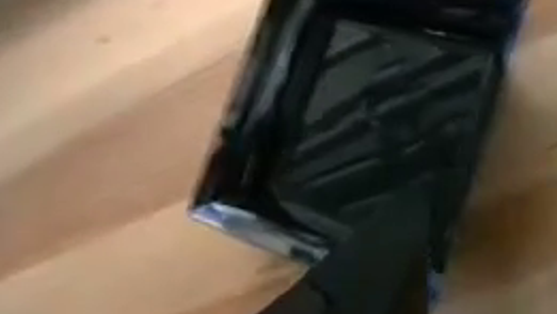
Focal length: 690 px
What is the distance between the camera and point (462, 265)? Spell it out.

Fourteen centimetres.

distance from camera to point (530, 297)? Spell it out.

Thirteen centimetres.

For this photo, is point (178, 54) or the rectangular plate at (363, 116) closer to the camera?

The rectangular plate at (363, 116).

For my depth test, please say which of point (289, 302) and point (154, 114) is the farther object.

Point (154, 114).

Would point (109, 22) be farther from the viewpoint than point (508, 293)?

Yes.

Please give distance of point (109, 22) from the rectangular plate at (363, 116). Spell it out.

Ten centimetres.

